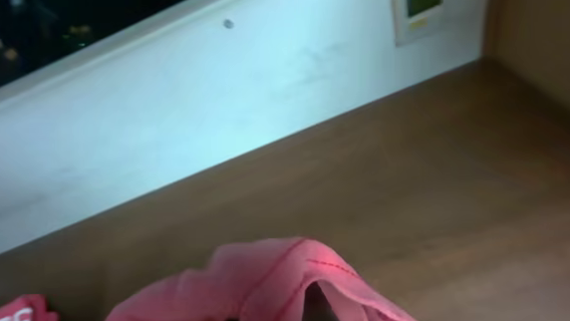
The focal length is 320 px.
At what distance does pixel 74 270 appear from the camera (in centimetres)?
80.0

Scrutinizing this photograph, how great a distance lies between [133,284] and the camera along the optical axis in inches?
28.11

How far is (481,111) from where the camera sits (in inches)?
28.33

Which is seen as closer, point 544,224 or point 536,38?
point 544,224

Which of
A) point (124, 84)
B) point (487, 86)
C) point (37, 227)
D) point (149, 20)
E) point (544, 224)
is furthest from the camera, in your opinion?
point (37, 227)

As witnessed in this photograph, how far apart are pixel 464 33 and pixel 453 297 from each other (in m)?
0.61

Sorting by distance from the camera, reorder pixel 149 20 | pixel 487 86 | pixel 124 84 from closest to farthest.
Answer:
1. pixel 149 20
2. pixel 124 84
3. pixel 487 86

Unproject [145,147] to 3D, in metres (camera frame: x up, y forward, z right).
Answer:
(0.034, 0.805, -0.349)

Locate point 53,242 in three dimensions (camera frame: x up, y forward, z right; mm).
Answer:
(-231, 899, -652)

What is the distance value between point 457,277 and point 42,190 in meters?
0.96

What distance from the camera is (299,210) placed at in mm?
703

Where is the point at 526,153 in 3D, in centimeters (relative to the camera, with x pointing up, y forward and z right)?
(1.5, 62.0, 46.4)

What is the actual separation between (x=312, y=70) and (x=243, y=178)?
12.42 inches

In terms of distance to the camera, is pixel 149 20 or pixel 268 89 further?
pixel 268 89

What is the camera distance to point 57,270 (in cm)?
82.0

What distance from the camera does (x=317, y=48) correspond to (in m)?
0.72

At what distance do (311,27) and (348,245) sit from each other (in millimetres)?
457

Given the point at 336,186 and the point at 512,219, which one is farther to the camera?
the point at 336,186

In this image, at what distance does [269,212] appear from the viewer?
72.4 cm

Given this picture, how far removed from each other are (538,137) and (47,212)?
1.20m

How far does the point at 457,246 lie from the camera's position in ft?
1.80

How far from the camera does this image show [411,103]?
0.81 m

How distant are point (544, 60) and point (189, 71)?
75.2cm
